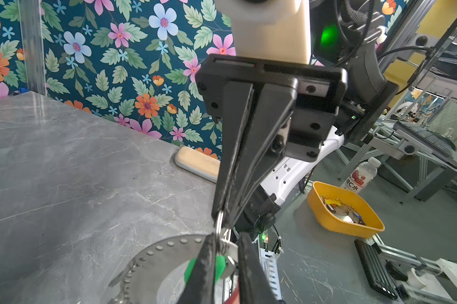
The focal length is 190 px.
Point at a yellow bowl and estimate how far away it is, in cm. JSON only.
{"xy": [322, 188], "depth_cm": 70.8}
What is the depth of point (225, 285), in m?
0.356
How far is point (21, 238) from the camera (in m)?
0.321
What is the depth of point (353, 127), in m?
0.390
